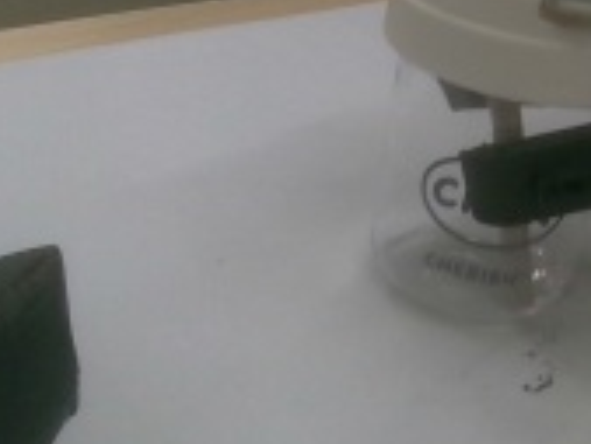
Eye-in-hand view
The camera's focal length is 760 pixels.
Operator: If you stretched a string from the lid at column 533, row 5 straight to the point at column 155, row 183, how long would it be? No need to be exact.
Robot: 17 centimetres
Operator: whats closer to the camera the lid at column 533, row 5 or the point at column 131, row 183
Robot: the lid at column 533, row 5
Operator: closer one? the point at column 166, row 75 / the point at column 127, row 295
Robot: the point at column 127, row 295
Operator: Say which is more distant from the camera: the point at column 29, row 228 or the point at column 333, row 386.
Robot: the point at column 29, row 228
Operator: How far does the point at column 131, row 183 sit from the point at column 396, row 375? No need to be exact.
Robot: 14 centimetres
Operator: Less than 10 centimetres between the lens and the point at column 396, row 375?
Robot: nope
